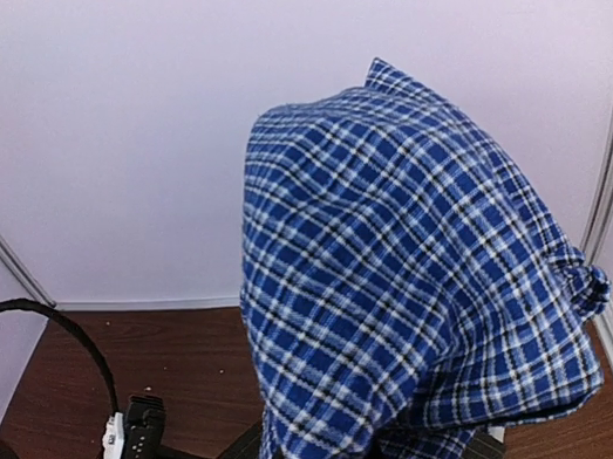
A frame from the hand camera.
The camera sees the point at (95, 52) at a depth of 46.4 cm.
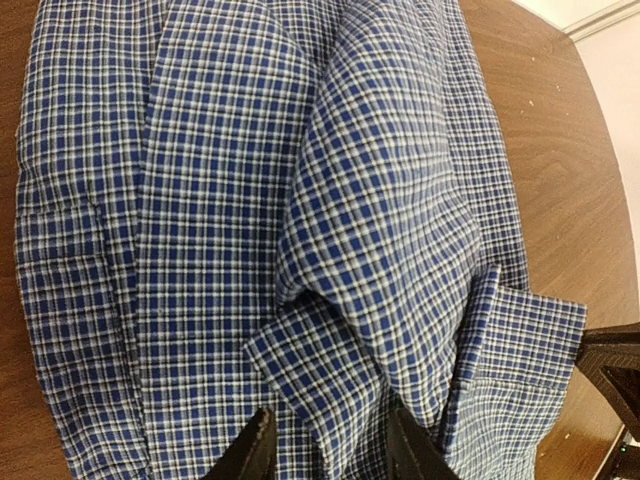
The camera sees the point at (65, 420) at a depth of 8.5 cm.
